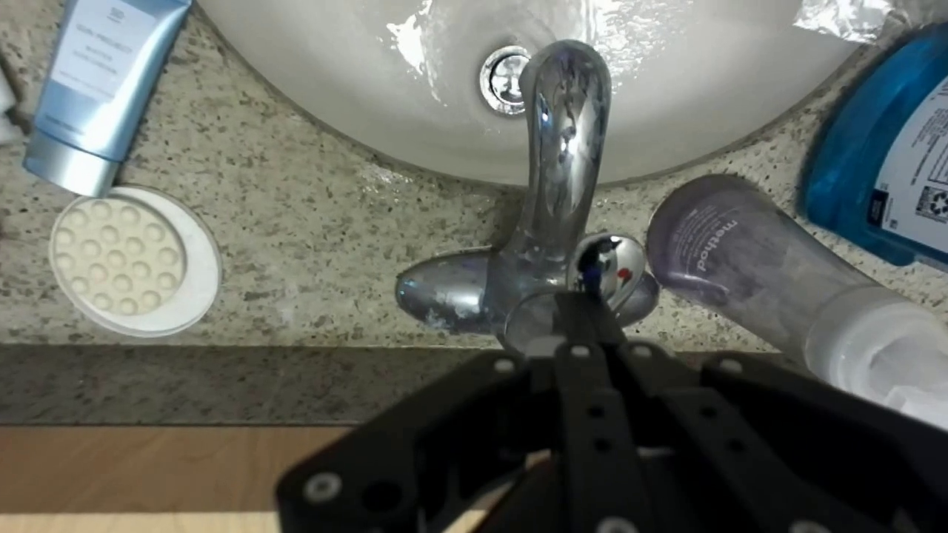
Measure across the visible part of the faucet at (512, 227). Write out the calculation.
Real size ~ 16.5 cm
Edges: (450, 331), (608, 71)
Apparent size = sqrt((608 - 450)**2 + (331 - 71)**2) = 304 px
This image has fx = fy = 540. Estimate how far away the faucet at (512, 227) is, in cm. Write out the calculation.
Depth = focal length * real size / apparent size = 540 * 16.5 / 304 = 29.3 cm
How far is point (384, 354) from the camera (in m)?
0.331
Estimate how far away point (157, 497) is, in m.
0.222
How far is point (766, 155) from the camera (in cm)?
31.9
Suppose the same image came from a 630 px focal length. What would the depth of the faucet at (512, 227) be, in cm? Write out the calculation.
Depth = focal length * real size / apparent size = 630 * 16.5 / 304 = 34.2 cm
